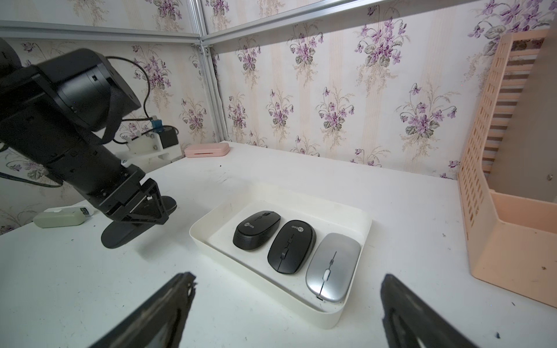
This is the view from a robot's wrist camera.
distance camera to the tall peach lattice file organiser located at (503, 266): 231mm
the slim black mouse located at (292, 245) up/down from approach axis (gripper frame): Down: 145mm
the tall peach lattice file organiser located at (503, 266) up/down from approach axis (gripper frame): Down: 108mm
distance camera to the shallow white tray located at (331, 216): 376mm
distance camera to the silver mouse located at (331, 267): 271mm
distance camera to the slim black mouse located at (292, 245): 307mm
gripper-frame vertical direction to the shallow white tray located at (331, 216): Down
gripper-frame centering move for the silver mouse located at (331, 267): Right: 71mm, down: 143mm
